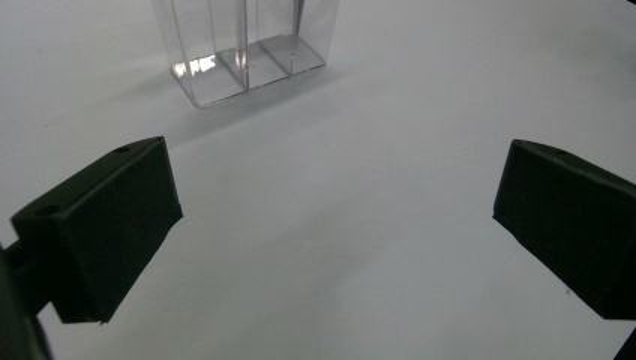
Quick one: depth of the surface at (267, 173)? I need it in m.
0.223

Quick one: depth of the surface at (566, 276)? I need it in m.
0.072

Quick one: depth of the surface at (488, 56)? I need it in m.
0.344

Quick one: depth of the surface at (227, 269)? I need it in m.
0.181

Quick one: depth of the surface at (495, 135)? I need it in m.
0.274

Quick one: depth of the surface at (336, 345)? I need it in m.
0.166

